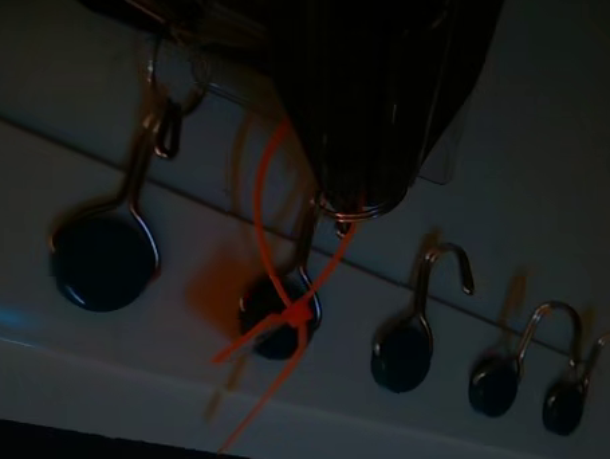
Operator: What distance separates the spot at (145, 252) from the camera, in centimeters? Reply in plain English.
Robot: Seen from the camera, the spot at (145, 252) lies at a depth of 12.6 centimeters.
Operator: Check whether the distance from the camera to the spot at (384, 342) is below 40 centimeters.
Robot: yes
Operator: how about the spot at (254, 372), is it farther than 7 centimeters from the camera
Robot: yes
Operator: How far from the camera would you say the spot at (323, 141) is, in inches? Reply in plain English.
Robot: The spot at (323, 141) sits 3.4 inches from the camera.
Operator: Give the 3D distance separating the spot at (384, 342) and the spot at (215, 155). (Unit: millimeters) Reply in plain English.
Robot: distance from the spot at (384, 342) to the spot at (215, 155) is roughly 78 millimeters
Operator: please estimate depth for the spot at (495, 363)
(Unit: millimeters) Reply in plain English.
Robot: Looking through the camera, the spot at (495, 363) is about 189 millimeters away.
